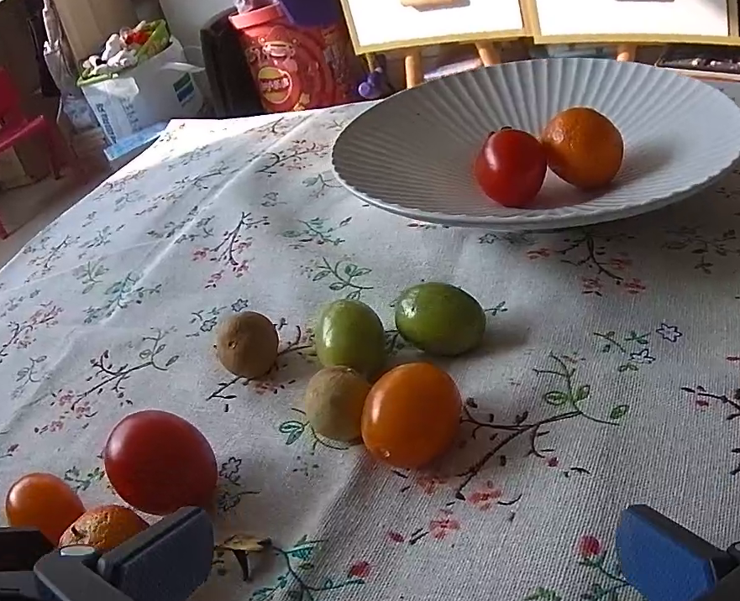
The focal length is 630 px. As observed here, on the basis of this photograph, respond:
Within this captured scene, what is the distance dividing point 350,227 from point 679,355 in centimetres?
18.6

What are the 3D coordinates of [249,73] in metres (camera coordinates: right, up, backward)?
(-0.298, 0.561, -1.452)

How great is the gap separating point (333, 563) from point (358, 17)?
4.042 feet

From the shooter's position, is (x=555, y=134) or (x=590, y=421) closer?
(x=590, y=421)

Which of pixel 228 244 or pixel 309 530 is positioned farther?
pixel 228 244

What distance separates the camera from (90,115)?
167.7 centimetres

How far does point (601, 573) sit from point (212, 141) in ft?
1.61

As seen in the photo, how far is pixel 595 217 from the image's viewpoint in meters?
0.21

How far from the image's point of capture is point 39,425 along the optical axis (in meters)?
0.27

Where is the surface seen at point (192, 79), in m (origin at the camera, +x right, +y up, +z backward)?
(-0.502, 0.630, -1.645)

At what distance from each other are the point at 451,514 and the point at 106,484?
0.14 meters

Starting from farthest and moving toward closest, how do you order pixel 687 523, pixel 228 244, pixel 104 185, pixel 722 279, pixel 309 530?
pixel 104 185 > pixel 228 244 > pixel 722 279 > pixel 309 530 > pixel 687 523

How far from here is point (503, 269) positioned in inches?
10.18

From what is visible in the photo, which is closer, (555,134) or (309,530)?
(309,530)

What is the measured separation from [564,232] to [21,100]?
2.13 metres

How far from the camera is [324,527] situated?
177mm

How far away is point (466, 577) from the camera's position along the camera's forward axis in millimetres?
152

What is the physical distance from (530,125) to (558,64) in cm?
5.6

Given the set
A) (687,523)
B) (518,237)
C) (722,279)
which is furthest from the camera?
(518,237)

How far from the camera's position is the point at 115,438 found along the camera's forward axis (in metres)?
0.19

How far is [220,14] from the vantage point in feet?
4.60

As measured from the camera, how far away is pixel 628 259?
9.58 inches

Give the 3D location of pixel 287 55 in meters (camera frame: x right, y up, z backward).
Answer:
(-0.195, 0.568, -1.366)
